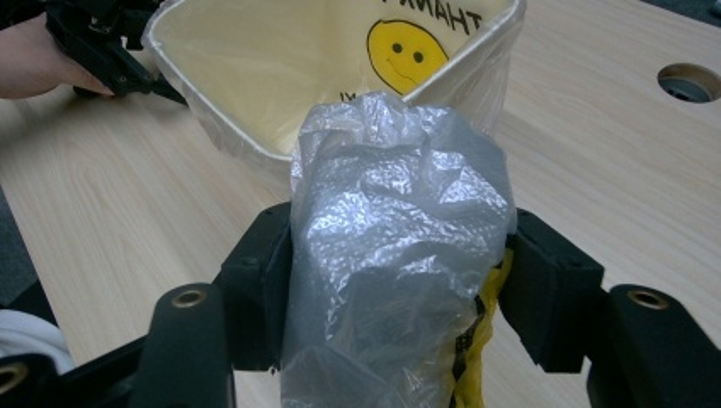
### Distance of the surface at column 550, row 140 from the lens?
30.8cm

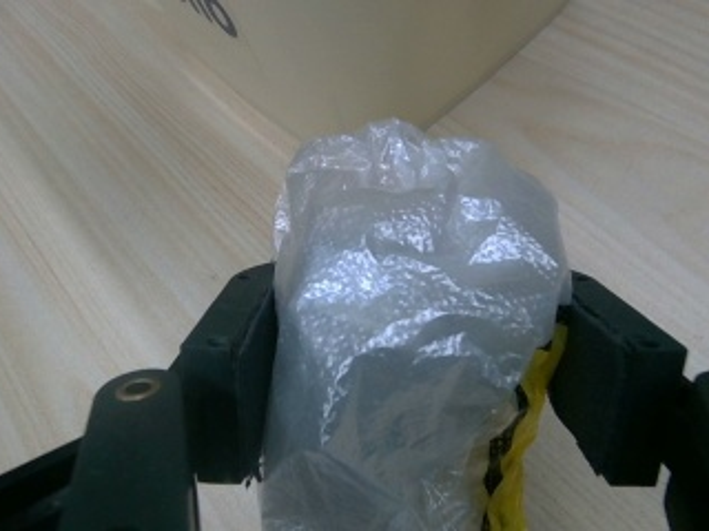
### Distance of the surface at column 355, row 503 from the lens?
7.3cm

